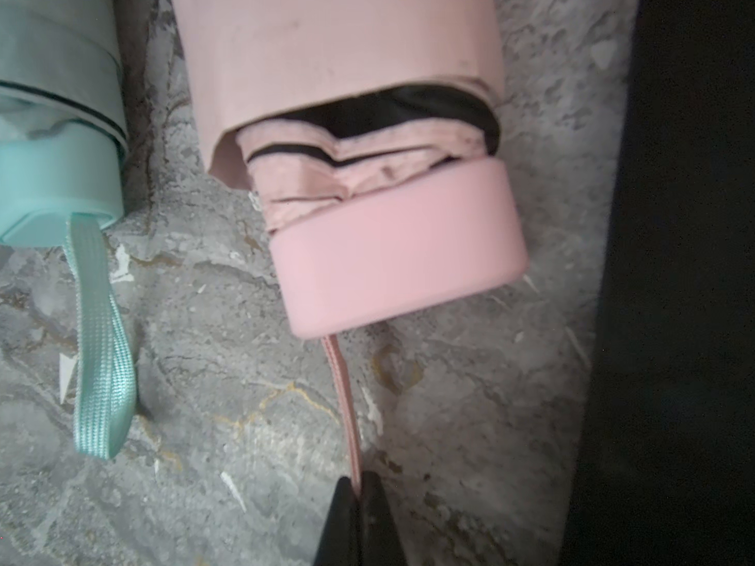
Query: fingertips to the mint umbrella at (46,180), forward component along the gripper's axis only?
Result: around 3.6 centimeters
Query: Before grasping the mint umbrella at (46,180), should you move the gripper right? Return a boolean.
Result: false
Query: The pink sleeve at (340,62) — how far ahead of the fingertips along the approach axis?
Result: around 1.2 centimeters
